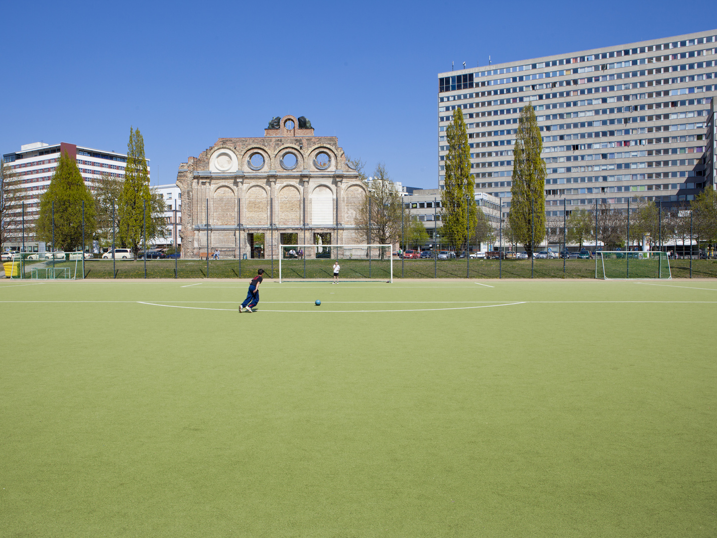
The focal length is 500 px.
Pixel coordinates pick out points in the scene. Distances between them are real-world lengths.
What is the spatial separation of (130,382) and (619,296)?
20.4m

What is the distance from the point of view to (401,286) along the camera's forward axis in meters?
28.5

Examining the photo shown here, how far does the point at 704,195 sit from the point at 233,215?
2244 inches

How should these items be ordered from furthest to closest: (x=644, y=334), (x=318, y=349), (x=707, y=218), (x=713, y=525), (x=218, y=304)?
(x=707, y=218)
(x=218, y=304)
(x=644, y=334)
(x=318, y=349)
(x=713, y=525)

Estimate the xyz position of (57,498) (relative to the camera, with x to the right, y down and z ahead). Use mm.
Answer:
(-2358, 1795, 3848)

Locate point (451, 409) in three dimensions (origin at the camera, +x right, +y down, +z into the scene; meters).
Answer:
(1.12, 1.70, 6.11)

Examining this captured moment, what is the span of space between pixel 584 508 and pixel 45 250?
210ft

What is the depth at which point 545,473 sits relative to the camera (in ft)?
14.3

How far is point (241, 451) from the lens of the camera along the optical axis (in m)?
4.78

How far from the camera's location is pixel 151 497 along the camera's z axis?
3.86 metres

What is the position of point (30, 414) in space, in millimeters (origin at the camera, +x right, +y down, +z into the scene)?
(-3890, 1724, 5808)

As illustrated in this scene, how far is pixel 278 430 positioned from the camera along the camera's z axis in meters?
5.35

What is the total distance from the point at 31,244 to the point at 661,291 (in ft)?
248

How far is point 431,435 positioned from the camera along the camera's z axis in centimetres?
524

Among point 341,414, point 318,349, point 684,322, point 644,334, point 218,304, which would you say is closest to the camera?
point 341,414

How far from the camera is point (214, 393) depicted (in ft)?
22.2

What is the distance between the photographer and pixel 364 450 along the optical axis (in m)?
4.82

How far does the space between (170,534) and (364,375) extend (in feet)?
15.0

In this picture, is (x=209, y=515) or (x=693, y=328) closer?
(x=209, y=515)

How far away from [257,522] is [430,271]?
34238 mm

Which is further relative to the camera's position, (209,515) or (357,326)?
(357,326)

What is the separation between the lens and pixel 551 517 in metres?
3.64

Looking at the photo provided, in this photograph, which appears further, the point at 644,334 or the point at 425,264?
the point at 425,264
